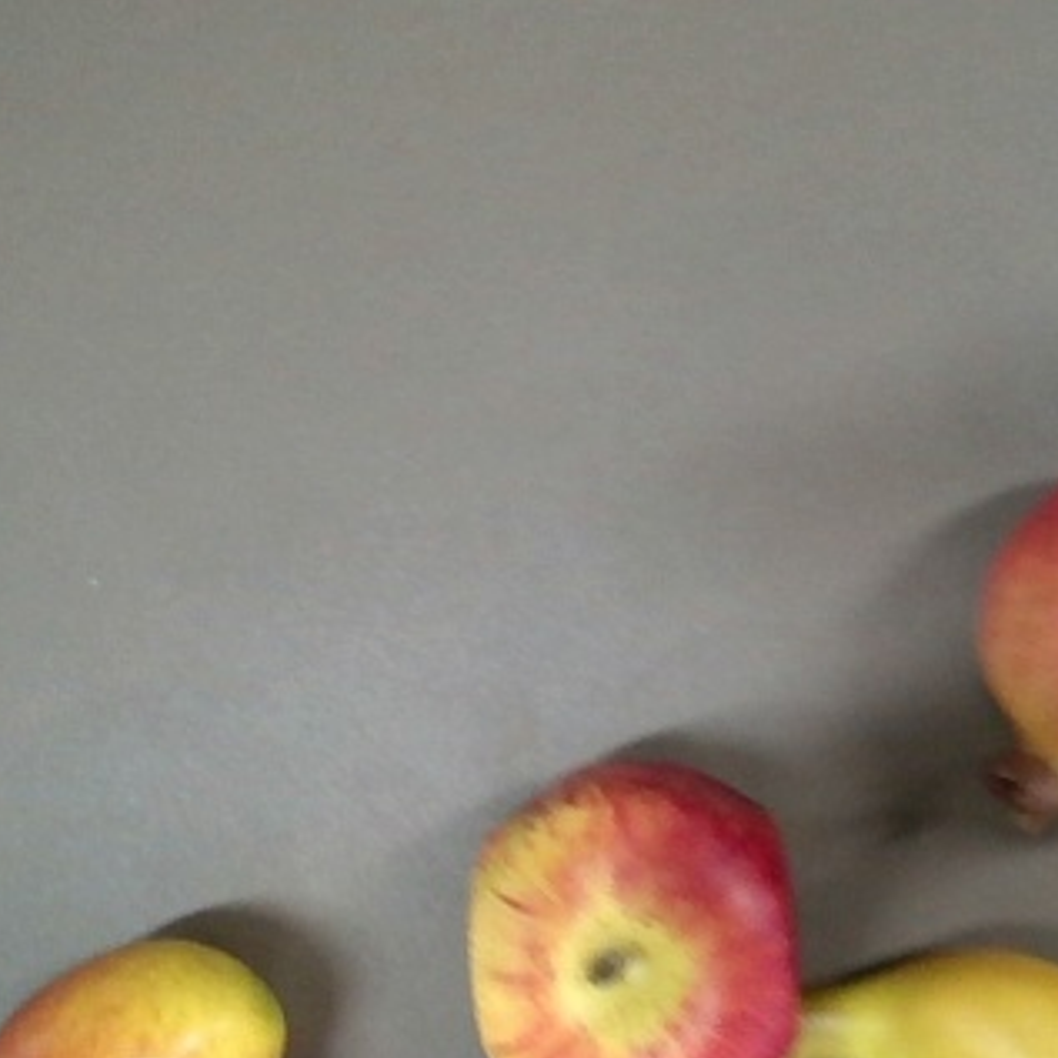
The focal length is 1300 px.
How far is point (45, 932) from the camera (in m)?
0.312
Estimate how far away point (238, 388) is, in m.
0.303
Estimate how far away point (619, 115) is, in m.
0.292
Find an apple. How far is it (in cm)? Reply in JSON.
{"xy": [629, 896], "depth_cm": 23.5}
